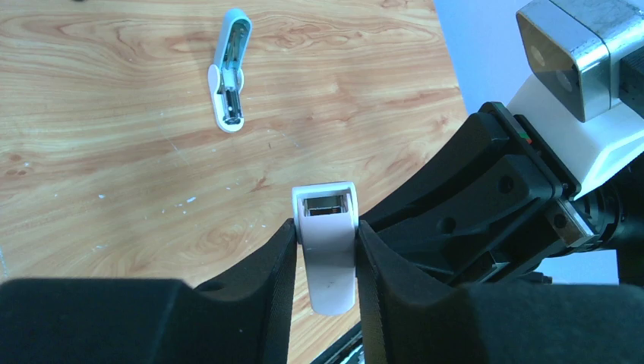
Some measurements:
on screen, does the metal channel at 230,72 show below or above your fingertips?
In the image, the metal channel at 230,72 is above the fingertips.

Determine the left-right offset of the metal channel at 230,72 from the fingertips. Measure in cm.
10.0 centimeters to the left, approximately.

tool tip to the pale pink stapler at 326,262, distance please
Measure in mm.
approx 17 millimeters

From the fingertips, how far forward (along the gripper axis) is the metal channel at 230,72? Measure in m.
The metal channel at 230,72 is 0.211 meters ahead.

